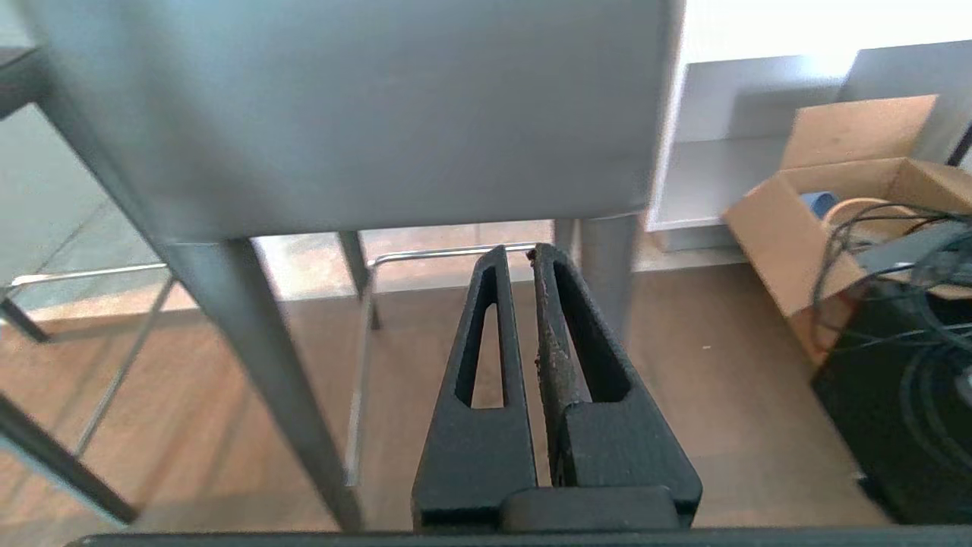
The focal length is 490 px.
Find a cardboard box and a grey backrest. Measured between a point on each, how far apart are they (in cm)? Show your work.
Cardboard box: pixel (852, 137), depth ≈ 88.1 cm
Grey backrest: pixel (295, 116), depth ≈ 29.6 cm
Difference across the image ≈ 79.9 cm
Depth difference = 88.1 - 29.6 = 58.5 cm
Distance = √(difference across the image² + depth difference²) = √(79.9² + 58.5²) = 99.0 cm
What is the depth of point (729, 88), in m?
1.16
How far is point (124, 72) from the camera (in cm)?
27.6
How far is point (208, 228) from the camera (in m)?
0.35
